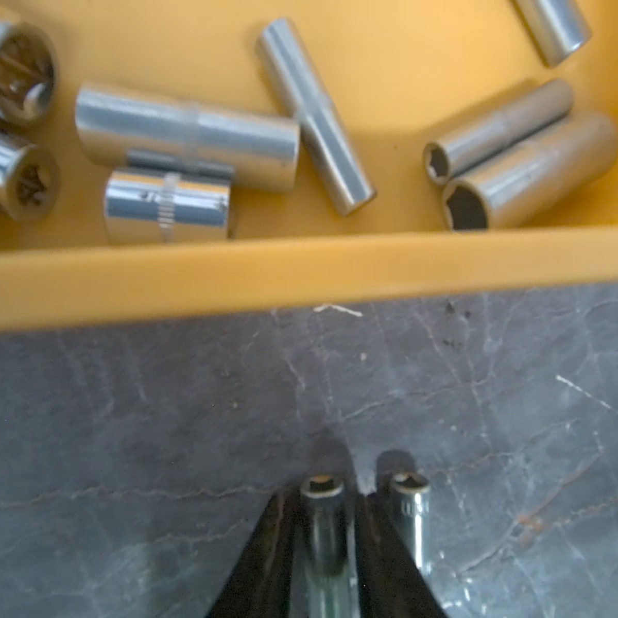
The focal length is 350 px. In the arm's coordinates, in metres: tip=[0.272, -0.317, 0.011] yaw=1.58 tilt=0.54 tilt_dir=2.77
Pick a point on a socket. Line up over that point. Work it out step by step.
Socket: pixel (324, 526)
Where the gripper would land: (322, 508)
Gap right in the picture ≈ -0.001 m
Gap up in the picture ≈ -0.002 m
Picture right, in the arm's axes = (cos(yaw), sin(yaw)) = (cos(1.58), sin(1.58)) = (-0.009, 1.000)
Picture up, in the arm's axes = (-sin(yaw), cos(yaw)) = (-1.000, -0.009)
Move = gap right × picture right + gap up × picture up = -0.001 × (-0.009, 1.000) + (-0.002) × (-1.000, -0.009) = (0.002, -0.001) m
Target = tip + move = (0.272, -0.317) + (0.002, -0.001) = (0.274, -0.318) m
Length of the move = √(0.002² + (-0.001)²) = 0.002 m
Lined up before moving (within 0.02 m)? 0.002 < 0.02, so yes
